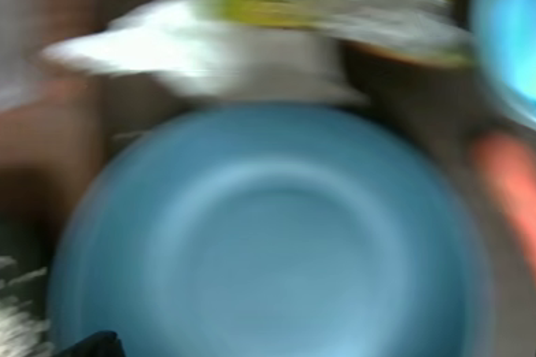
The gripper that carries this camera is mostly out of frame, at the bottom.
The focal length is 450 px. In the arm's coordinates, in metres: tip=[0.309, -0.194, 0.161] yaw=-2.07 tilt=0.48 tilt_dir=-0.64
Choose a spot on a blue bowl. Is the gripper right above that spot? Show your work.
Blue bowl: at (270, 252)
Where the gripper would land: (308, 261)
Offset right in the image ~ -0.023 m
Offset up in the image ~ 0.006 m
Image right, in the arm's axes = (cos(yaw), sin(yaw)) = (cos(-2.07), sin(-2.07)) = (-0.479, -0.878)
Image up, in the arm's axes = (-sin(yaw), cos(yaw)) = (0.878, -0.479)
Move = offset right * image right + offset up * image up = -0.023 * (-0.479, -0.878) + 0.006 * (0.878, -0.479) = (0.016, 0.017) m
New position = tip + move = (0.309, -0.194) + (0.016, 0.017) = (0.325, -0.177) m
Length of the move = sqrt(0.016**2 + 0.017**2) = 0.023 m
Lined up (within 0.02 m)? 0.023 >= 0.02, so no
